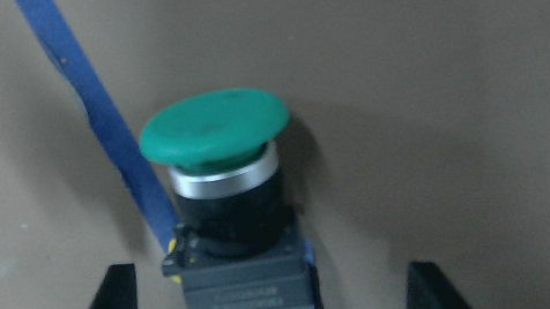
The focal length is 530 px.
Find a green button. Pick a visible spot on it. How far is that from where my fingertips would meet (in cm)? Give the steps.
Where the fingertips would meet: at (275, 277), depth ≈ 16.0 cm
Green button: at (212, 133), depth ≈ 12.7 cm
Ahead = object depth − fingertip depth = 12.7 − 16.0 = -3.3 cm
Right of the fingertips ≈ -1.8 cm
Down from the fingertips ≈ -4.7 cm
Distance = √(ahead² + right² + down²) = √((-3.3)² + (-1.8)² + (-4.7)²) = 6.0 cm
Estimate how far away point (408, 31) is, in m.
0.150
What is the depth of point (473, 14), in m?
0.148
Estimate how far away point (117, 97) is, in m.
0.158
